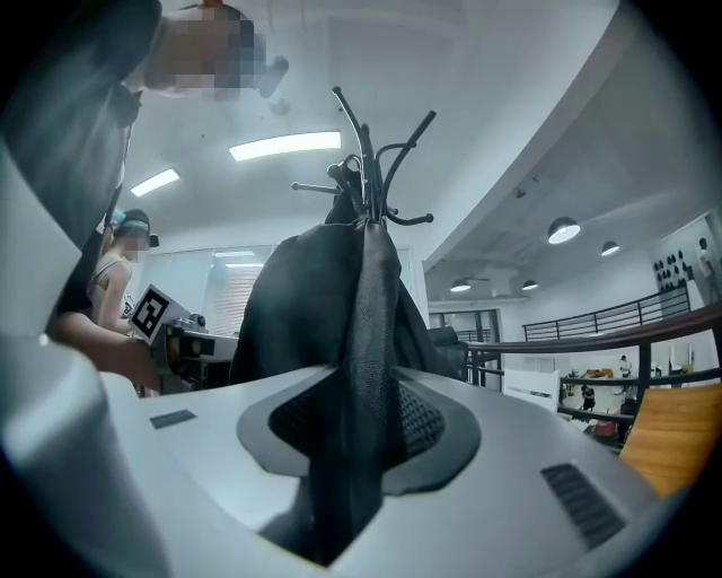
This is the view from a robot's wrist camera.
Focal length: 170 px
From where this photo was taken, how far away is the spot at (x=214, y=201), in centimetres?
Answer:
225.2 centimetres
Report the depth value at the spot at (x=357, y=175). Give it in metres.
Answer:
0.441 metres
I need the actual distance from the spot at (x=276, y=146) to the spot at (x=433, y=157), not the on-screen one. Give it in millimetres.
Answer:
1939 millimetres
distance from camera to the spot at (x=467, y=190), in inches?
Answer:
53.7 inches
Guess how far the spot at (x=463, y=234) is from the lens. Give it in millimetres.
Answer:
1683 millimetres
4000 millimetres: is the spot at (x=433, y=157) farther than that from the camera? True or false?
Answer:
false
